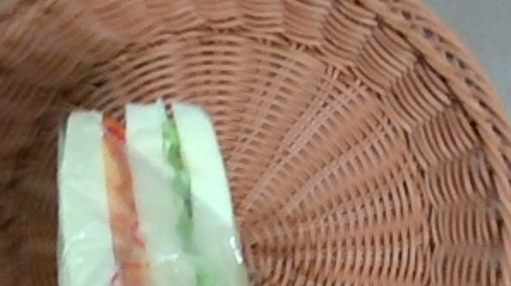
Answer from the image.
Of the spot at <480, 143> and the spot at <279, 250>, the spot at <480, 143> is higher.
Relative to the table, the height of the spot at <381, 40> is 0.04 m.
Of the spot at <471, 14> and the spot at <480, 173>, the spot at <471, 14> is lower.
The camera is 0.35 m above the table.
